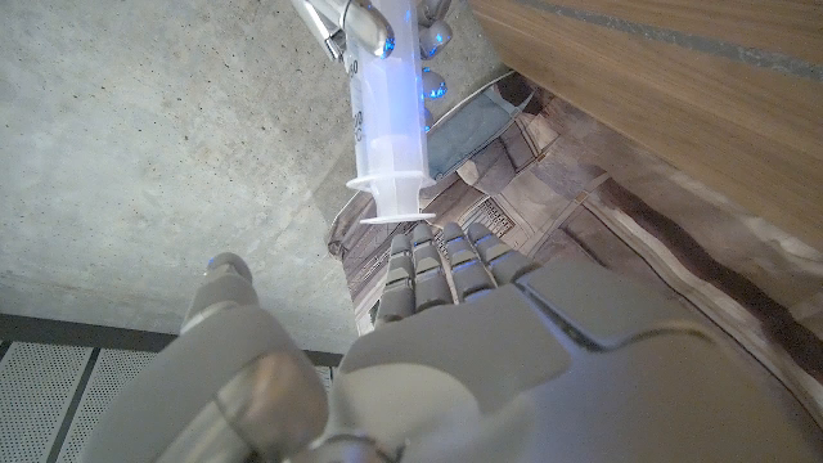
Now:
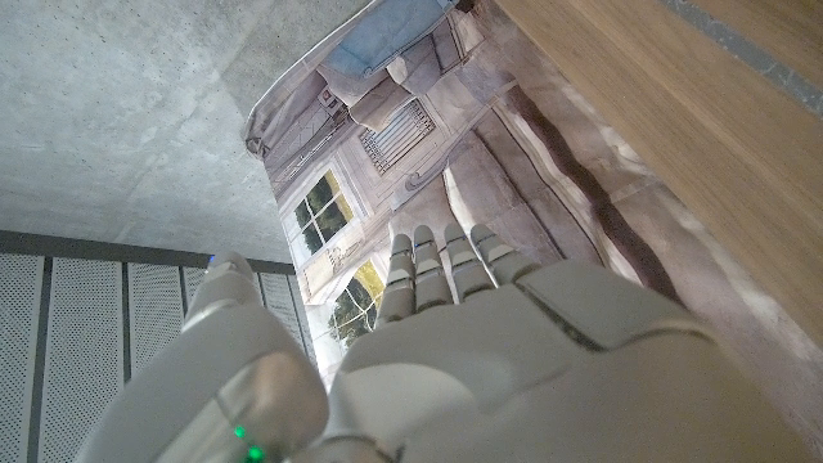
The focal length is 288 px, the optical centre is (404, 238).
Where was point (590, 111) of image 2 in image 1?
[721, 200]
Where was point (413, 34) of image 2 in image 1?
[481, 139]
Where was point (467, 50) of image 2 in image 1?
[541, 148]
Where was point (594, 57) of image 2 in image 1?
[719, 144]
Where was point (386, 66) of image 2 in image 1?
[456, 169]
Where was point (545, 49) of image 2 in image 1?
[639, 139]
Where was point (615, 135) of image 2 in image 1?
[769, 227]
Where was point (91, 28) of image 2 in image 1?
[225, 173]
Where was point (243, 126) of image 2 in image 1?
[327, 232]
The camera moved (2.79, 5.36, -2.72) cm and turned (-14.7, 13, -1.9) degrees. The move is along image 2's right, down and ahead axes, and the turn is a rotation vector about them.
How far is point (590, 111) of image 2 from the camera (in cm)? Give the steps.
Match in image 1: (721, 200)
Lens distortion: small, but non-square pixels can throw off triangulation
Depth: about 52.7 cm
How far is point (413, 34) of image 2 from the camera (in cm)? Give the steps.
Match in image 1: (481, 139)
Lens distortion: small, but non-square pixels can throw off triangulation
Depth: about 79.2 cm
